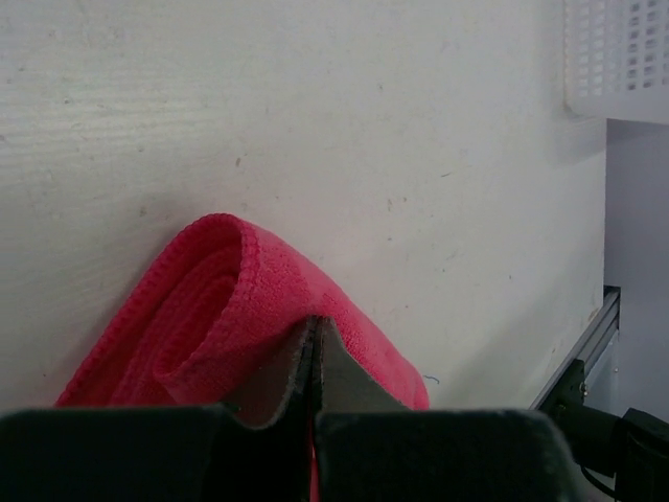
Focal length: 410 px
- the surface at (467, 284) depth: 31 centimeters
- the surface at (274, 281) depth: 12 centimeters
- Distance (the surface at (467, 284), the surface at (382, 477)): 30 centimeters
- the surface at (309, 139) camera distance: 19 centimeters
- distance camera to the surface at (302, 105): 19 centimeters
